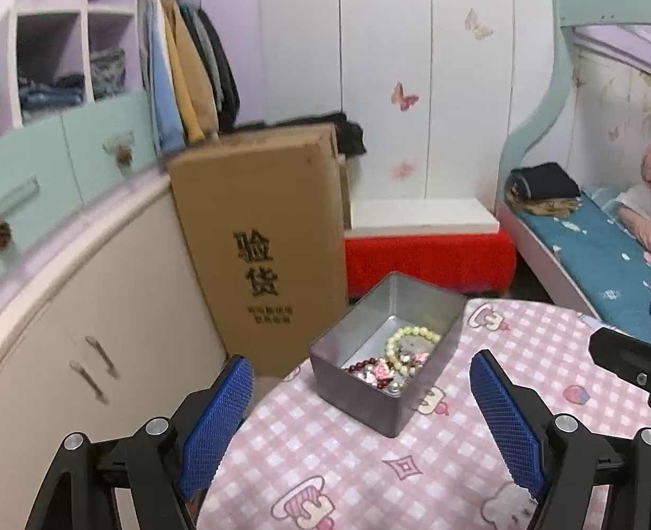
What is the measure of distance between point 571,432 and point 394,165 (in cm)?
150.7

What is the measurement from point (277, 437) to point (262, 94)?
1.363 metres

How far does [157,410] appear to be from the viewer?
714 millimetres

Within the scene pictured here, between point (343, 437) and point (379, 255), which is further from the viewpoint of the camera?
point (379, 255)

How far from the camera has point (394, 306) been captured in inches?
15.07

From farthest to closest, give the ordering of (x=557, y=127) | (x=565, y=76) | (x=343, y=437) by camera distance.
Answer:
(x=557, y=127), (x=565, y=76), (x=343, y=437)

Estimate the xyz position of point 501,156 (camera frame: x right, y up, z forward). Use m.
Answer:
(0.841, 0.538, 1.356)

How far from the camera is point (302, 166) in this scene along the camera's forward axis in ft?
2.487

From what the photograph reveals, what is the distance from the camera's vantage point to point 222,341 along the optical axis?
1.152 metres

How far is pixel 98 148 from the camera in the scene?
63.8 cm

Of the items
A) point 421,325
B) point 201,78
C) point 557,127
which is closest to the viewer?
point 421,325

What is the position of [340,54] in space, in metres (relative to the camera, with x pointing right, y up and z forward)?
(0.043, 0.907, 1.193)

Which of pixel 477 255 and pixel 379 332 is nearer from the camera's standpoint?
pixel 379 332

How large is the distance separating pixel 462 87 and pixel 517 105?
29.0cm

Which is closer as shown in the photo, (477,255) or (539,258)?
(539,258)

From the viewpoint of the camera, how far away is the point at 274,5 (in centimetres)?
107.3

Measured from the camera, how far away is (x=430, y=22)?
3.513 feet

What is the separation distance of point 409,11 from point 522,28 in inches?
21.31

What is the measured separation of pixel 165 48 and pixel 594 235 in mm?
1738

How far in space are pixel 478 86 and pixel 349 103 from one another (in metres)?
0.601

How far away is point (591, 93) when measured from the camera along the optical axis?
1076 mm

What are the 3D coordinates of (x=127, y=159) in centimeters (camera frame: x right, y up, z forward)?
(-54.2, 28.5, 73.5)

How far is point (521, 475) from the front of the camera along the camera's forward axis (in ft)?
0.205
